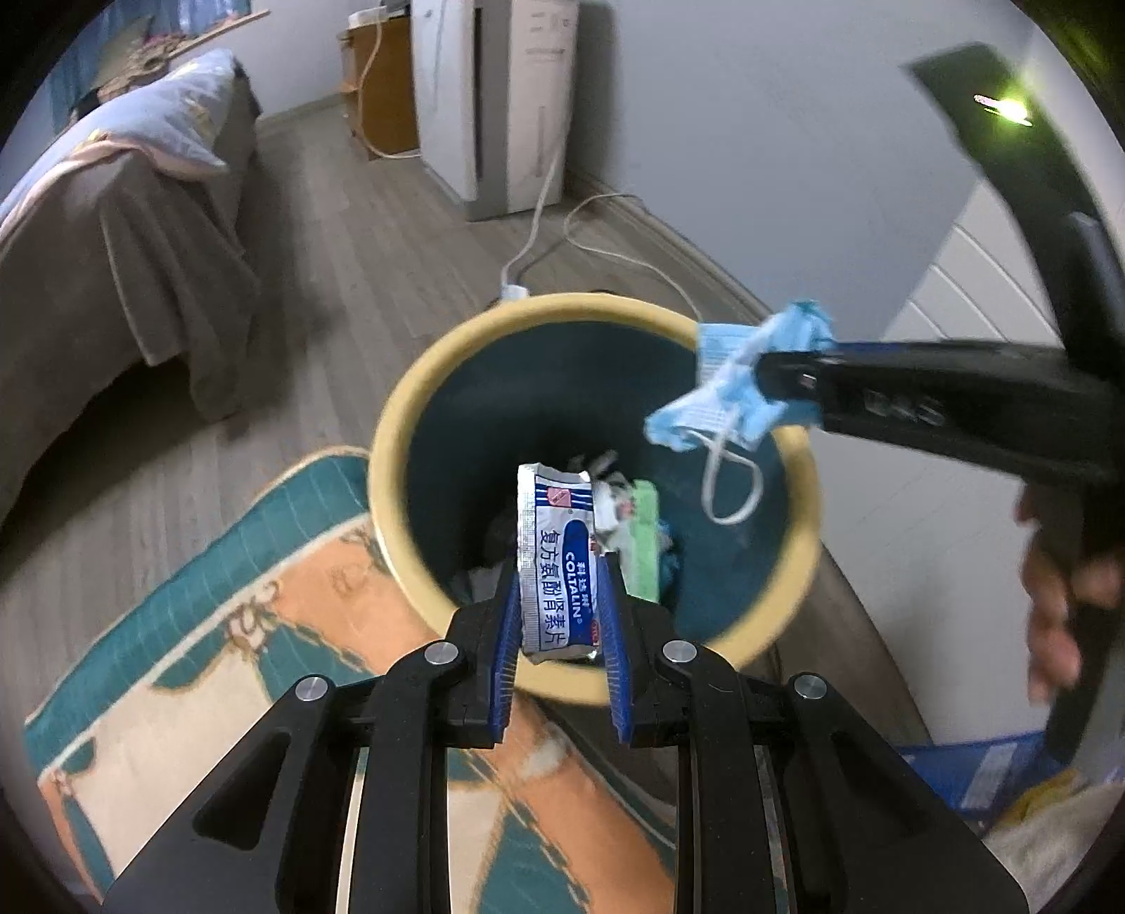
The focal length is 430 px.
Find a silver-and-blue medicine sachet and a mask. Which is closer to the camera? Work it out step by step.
Silver-and-blue medicine sachet: at (555, 562), depth ≈ 11.6 cm
Mask: at (731, 393), depth ≈ 16.3 cm
Compare the depths: 11.6 < 16.3
Answer: silver-and-blue medicine sachet
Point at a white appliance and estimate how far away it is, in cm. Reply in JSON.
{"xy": [491, 98], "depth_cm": 56.7}
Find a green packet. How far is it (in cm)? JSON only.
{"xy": [644, 541], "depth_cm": 31.7}
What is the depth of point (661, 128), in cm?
57.1
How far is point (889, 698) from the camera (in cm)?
37.6
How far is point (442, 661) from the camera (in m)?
0.072
